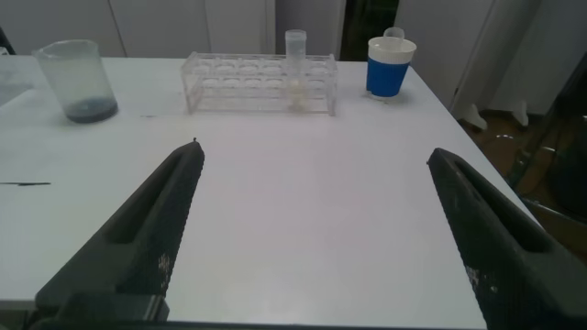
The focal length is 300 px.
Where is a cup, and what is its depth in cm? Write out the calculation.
Position in the image: (392, 49)
Edge pixels: (389, 96), (393, 27)
Apparent size = √((393 - 389)² + (96 - 27)²) = 69 px
Actual size ≈ 11.5 cm
Depth = focal length · actual size / apparent size = 300 · 11.5 / 69 = 50.0 cm
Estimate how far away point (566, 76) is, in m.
1.66
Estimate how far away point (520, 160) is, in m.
1.04
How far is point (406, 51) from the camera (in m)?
0.48
